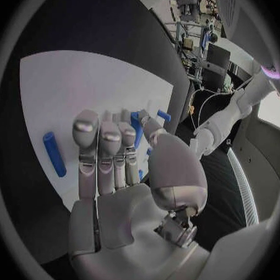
Question: depth from camera for the spot at column 67, row 148
Answer: 9.2 cm.

Question: Quick one: depth of the spot at column 73, row 159?
Answer: 10.4 cm.

Question: What is the distance between the camera and the spot at column 159, row 81?
Answer: 20.1 cm.

Question: How far from the camera would you say the spot at column 172, row 69 is?
Answer: 23.3 cm.

